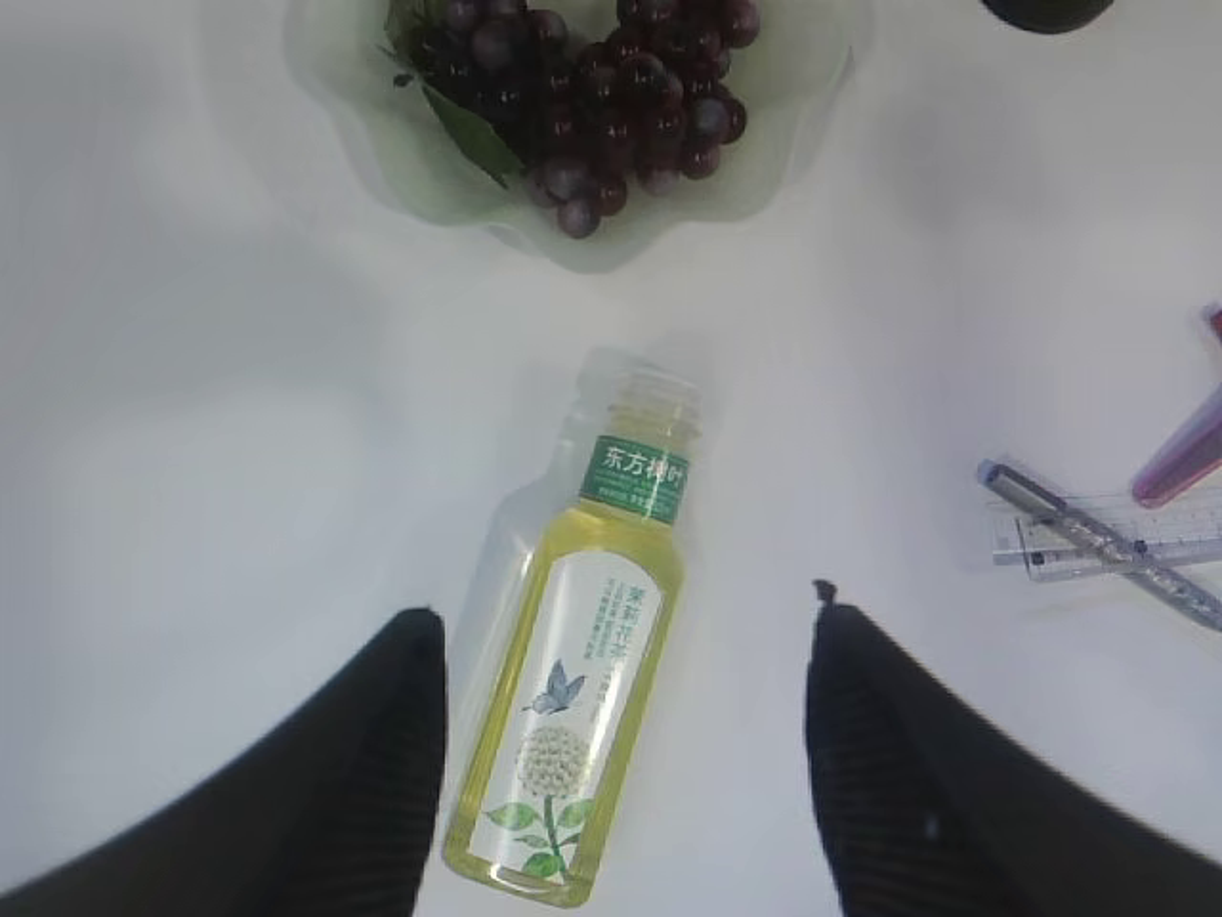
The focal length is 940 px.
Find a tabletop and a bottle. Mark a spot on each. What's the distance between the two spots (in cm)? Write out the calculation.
Tabletop: at (174, 423), depth ≈ 41.0 cm
Bottle: at (575, 734), depth ≈ 34.7 cm
Gap across the image ≈ 21.0 cm
Depth gap = 41.0 − 34.7 = 6.3 cm
Straight-line distance = √(gap across the image² + depth gap²) = √(21.0² + 6.3²) = 21.9 cm
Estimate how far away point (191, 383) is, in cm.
41.2
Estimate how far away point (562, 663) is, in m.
0.349
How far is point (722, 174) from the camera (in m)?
0.400
